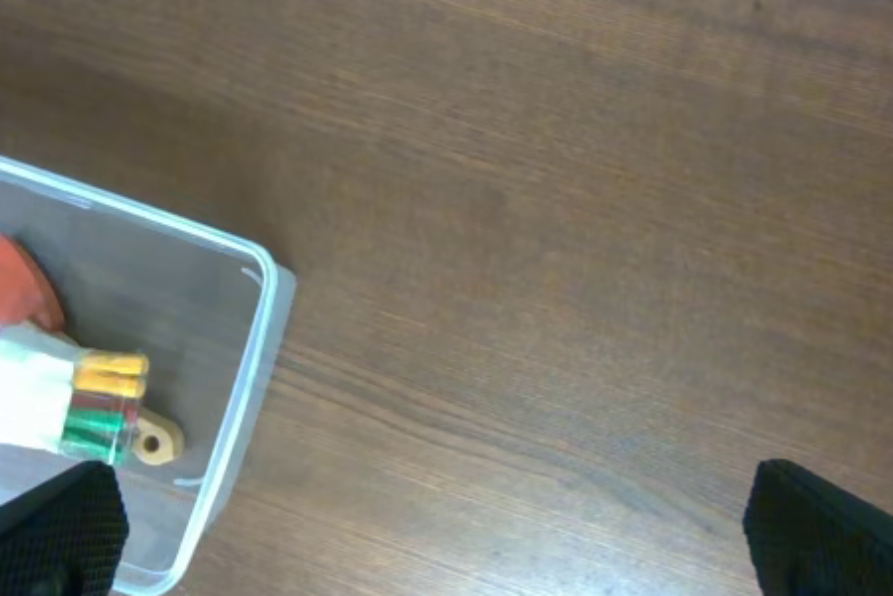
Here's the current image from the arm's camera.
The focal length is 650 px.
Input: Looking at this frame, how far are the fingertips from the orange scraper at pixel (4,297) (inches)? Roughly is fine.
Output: 17
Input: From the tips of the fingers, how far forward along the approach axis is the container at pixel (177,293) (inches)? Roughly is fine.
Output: 12
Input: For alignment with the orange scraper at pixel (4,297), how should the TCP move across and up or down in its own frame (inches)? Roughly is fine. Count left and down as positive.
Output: +11, +5
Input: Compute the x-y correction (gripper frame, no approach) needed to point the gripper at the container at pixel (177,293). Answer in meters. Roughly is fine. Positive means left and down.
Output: +0.16, +0.12
